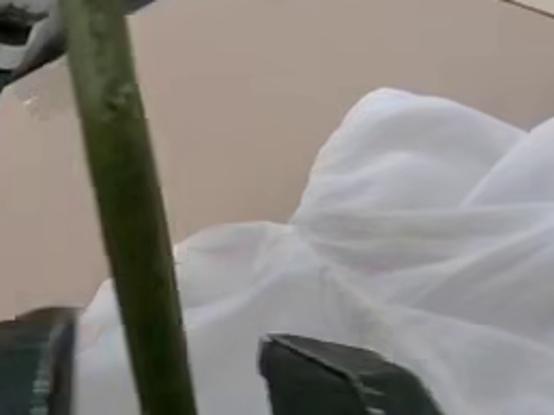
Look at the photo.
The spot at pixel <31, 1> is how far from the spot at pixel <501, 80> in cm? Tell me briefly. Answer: I'd say 26.3 centimetres.
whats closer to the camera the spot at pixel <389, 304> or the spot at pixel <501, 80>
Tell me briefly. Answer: I'd say the spot at pixel <389, 304>.
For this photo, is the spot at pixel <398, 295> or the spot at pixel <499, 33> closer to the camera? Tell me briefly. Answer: Pretty sure it's the spot at pixel <398, 295>.
